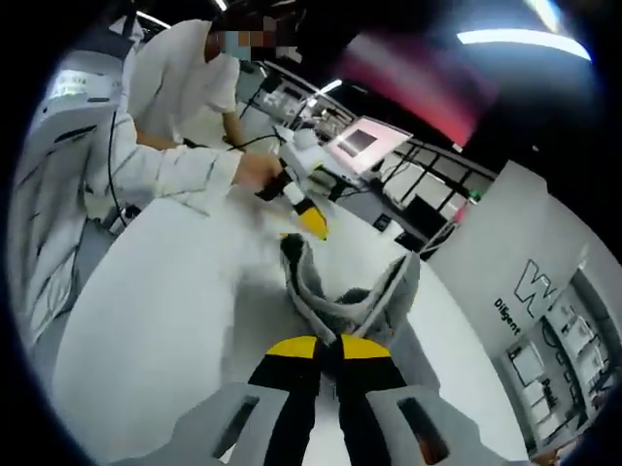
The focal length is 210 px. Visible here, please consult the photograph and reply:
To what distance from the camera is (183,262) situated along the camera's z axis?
7.66 inches

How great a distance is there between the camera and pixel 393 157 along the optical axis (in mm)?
5171

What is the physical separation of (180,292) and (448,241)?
3056mm

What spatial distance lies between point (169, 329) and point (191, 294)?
49mm

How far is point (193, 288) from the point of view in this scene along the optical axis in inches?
7.16

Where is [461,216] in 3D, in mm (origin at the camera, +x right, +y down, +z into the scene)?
(1826, -333, 2274)

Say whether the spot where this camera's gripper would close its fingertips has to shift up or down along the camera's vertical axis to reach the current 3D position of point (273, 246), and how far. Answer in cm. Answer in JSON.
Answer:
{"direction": "up", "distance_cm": 4.9}

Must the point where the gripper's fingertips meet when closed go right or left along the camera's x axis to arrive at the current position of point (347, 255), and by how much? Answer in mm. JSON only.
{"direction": "right", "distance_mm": 47}

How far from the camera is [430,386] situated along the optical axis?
0.233 meters

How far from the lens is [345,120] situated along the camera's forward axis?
5.204 m

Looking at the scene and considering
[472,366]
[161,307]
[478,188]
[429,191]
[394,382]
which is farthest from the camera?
[429,191]

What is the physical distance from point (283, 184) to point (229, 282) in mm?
179

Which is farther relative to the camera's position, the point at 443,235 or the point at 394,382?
the point at 443,235

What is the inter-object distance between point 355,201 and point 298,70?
426.7 cm

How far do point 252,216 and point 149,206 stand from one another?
192mm

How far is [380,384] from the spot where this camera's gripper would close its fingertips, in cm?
6.7

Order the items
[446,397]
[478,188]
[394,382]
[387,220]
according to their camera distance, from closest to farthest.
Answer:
[394,382]
[446,397]
[387,220]
[478,188]

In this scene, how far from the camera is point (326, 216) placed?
61.5 centimetres

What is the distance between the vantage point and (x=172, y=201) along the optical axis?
0.811 ft

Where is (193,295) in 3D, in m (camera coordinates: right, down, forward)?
(-0.132, 0.055, 0.176)

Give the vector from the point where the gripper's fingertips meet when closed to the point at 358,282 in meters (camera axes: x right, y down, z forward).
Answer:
(0.062, 0.030, 0.291)

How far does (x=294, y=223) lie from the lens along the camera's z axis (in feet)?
1.473

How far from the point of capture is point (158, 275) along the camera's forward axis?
16.0 cm

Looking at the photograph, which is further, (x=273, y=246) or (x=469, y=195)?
(x=469, y=195)

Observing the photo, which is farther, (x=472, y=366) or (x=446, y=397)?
(x=472, y=366)

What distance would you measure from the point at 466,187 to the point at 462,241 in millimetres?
1474

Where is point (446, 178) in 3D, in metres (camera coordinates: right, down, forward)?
(2.547, -1.322, 3.558)
